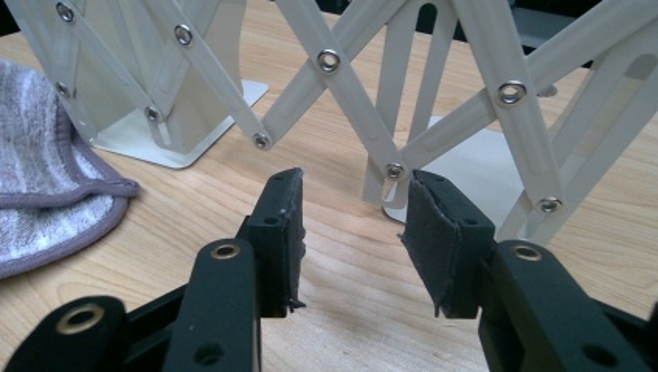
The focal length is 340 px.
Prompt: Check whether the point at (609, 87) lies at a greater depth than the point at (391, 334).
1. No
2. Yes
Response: 1. No

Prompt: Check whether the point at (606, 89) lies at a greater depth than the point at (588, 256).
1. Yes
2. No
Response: 2. No

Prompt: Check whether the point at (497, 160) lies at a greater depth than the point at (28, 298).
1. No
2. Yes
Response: 2. Yes

